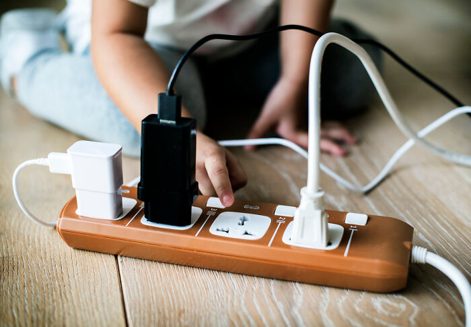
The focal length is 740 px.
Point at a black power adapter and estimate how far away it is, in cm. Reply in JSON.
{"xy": [168, 163], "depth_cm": 57.0}
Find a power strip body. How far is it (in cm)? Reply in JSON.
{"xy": [254, 257], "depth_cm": 57.3}
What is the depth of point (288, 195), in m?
0.73
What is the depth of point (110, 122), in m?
0.82
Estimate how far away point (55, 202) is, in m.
0.70
